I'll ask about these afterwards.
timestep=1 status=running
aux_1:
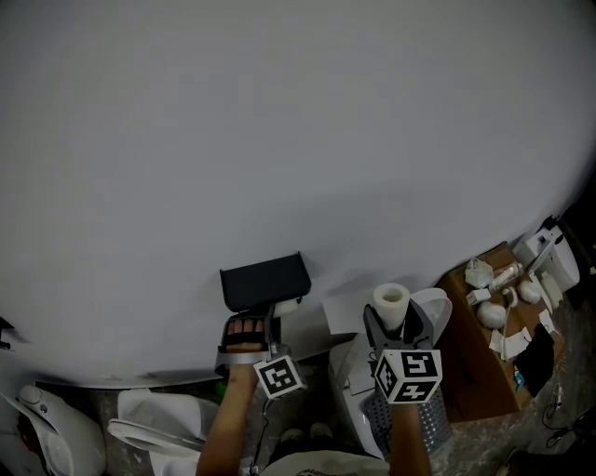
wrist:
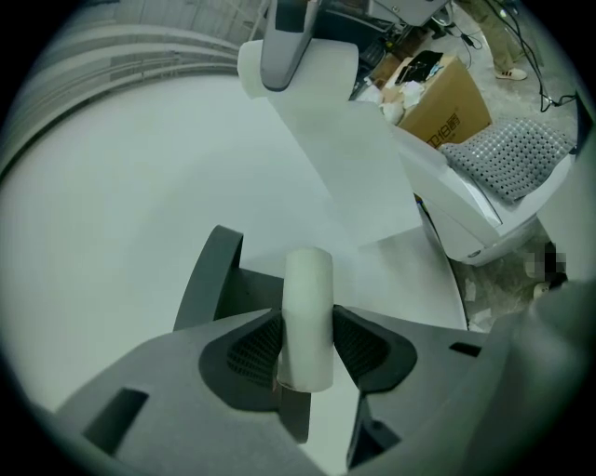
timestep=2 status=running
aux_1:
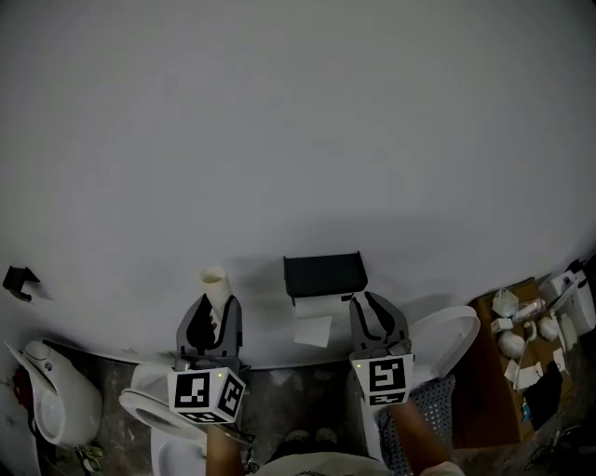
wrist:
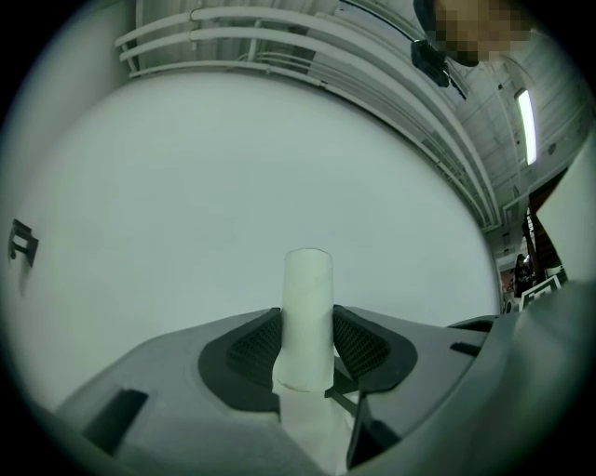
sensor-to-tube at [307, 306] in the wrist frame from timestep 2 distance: 10.1 centimeters.
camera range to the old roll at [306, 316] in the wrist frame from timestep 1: 10.1 centimeters.
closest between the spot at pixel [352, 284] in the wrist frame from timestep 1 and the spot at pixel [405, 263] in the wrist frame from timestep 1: The spot at pixel [352, 284] in the wrist frame from timestep 1.
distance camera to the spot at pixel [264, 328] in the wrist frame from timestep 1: 8.1 centimeters.
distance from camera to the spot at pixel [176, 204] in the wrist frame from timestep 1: 16.3 centimeters.
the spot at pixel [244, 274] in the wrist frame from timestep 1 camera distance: 16.6 centimeters.
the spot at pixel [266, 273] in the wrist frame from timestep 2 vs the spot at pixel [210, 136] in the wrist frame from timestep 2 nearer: The spot at pixel [266, 273] in the wrist frame from timestep 2.
